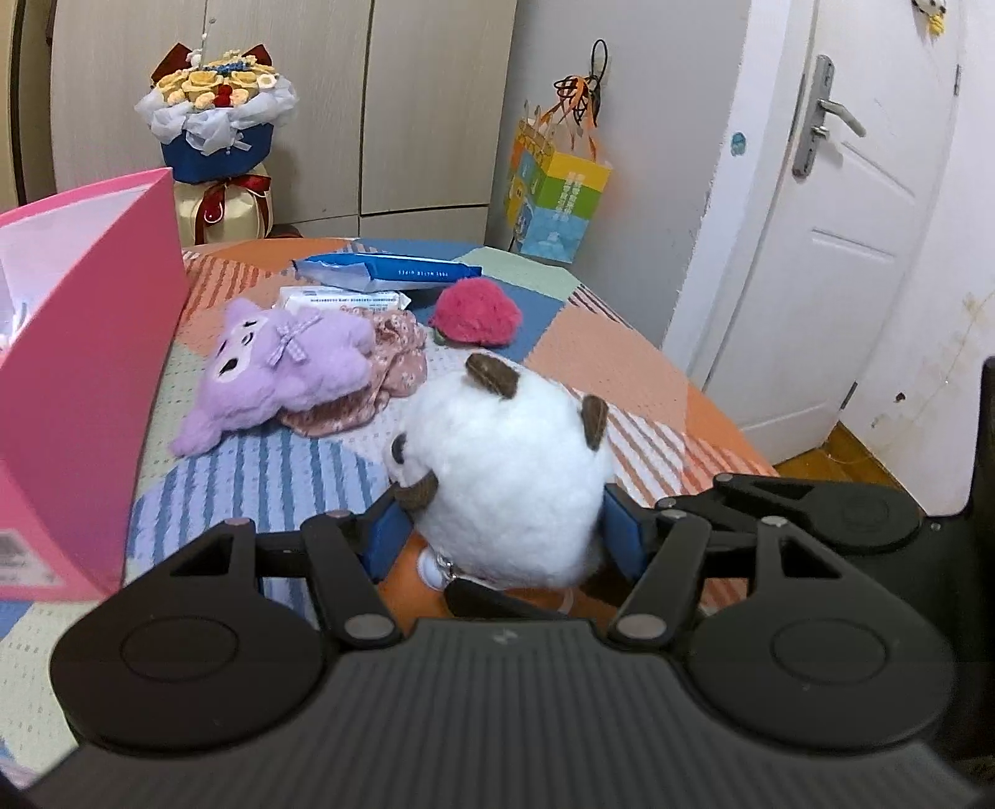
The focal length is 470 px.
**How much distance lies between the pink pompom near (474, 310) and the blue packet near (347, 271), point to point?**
Best guess: 3.4in.

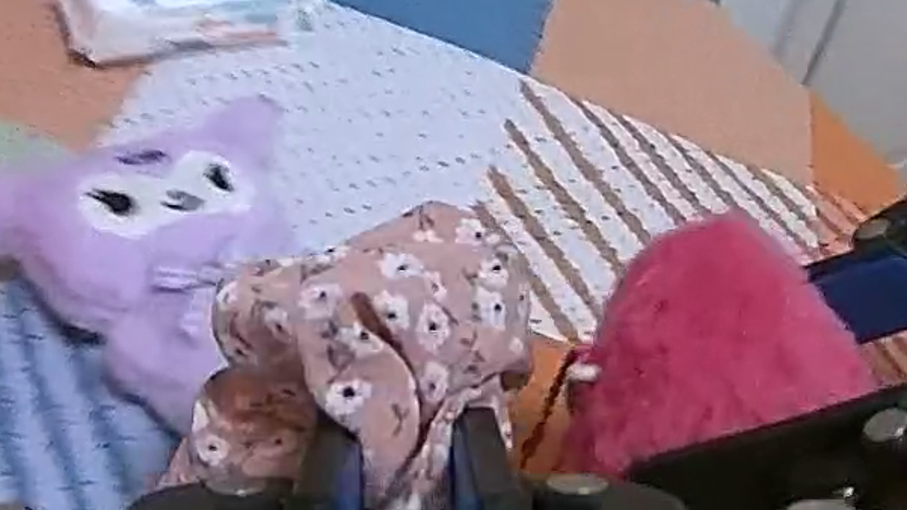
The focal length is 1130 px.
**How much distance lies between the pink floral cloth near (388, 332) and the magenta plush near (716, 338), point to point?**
Best guess: 2.7in.

